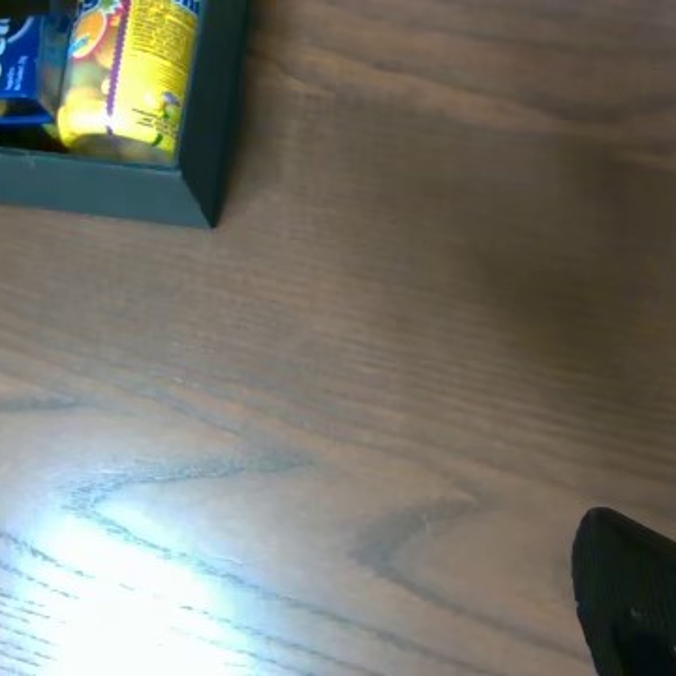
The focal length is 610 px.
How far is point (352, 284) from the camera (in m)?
0.296
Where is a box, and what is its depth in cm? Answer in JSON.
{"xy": [173, 194], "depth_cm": 25.5}
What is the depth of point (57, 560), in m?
0.289
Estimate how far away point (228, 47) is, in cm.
27.9
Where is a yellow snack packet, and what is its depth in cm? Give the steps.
Location: (132, 34)
Opposite edges: (68, 64), (186, 84)
Size in pixels = √((186 - 68)² + (84 - 64)²) = 120 px
True size ≈ 4.6 cm
Distance from the camera = focal length × true size / size in pixels = 610 × 4.6 / 120 = 23.4 cm
